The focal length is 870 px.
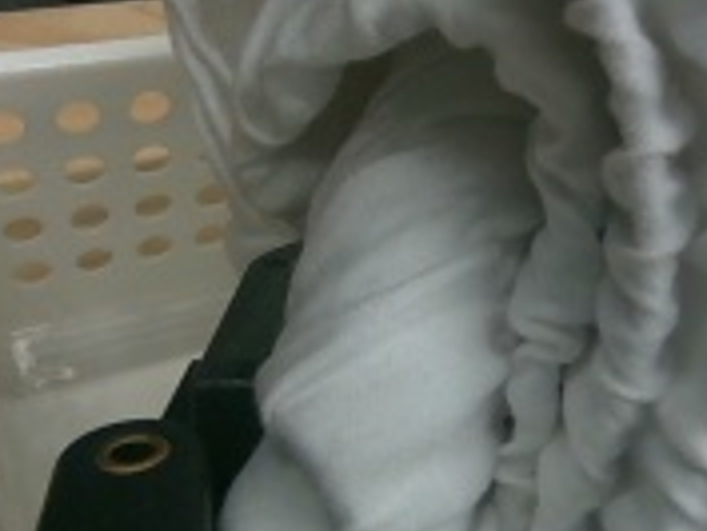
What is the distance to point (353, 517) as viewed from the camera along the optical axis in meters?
0.07

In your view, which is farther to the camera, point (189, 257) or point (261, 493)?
point (189, 257)

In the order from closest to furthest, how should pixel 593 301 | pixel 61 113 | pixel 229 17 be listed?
1. pixel 593 301
2. pixel 229 17
3. pixel 61 113

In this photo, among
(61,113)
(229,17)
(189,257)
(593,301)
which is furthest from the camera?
(189,257)

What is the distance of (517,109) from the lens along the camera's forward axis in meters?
0.07

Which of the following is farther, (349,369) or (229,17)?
(229,17)

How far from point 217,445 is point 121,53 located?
0.391 feet

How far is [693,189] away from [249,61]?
0.142 feet

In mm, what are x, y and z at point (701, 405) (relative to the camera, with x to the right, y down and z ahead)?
(26, 11, 63)

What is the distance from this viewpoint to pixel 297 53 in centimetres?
8.0

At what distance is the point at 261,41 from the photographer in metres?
0.08

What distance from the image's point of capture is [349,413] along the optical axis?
0.07m

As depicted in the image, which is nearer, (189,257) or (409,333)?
(409,333)

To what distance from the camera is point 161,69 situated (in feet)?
0.60

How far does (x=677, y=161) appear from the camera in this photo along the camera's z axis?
60 millimetres

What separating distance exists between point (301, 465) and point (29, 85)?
129 mm

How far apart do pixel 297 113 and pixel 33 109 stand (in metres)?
0.11

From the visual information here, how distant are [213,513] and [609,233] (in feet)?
0.14

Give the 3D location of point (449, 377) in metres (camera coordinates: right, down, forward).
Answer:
(0.008, 0.009, 0.072)

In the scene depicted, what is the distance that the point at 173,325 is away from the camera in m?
0.23

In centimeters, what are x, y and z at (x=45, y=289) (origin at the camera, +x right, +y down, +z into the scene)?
(-7.5, 0.6, 21.8)

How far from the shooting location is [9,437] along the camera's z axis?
0.21 meters

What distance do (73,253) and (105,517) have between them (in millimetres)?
156
